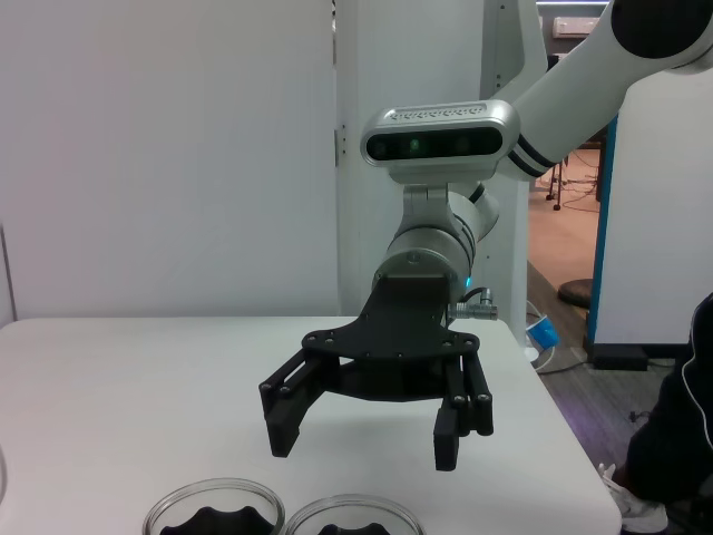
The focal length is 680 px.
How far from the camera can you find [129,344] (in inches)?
29.45

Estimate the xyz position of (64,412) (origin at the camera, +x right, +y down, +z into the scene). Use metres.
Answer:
(-0.249, 0.123, 0.598)

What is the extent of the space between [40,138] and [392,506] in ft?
1.92

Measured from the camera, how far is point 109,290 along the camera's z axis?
837mm

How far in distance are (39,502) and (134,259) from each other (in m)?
0.40

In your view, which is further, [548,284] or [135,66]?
[548,284]

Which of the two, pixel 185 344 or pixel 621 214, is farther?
pixel 621 214

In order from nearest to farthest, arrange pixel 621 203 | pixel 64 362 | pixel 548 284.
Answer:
pixel 64 362, pixel 621 203, pixel 548 284

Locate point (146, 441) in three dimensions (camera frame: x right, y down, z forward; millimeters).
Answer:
(-162, 136, 546)

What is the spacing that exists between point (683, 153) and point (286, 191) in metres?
1.43

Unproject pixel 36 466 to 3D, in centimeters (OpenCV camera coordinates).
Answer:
(-23.5, 14.6, 51.4)

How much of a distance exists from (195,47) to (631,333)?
1651mm

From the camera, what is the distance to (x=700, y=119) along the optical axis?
71.34 inches

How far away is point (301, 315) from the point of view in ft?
2.82

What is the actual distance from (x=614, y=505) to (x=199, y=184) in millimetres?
559

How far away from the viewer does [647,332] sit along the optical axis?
200.5 centimetres

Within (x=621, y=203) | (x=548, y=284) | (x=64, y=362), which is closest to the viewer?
(x=64, y=362)

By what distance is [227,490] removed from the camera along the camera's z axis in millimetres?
479

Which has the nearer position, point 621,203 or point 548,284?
point 621,203

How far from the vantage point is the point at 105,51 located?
2.474 ft

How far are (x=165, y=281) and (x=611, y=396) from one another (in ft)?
4.62

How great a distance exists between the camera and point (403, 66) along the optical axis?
0.82m

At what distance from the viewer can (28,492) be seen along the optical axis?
19.04 inches
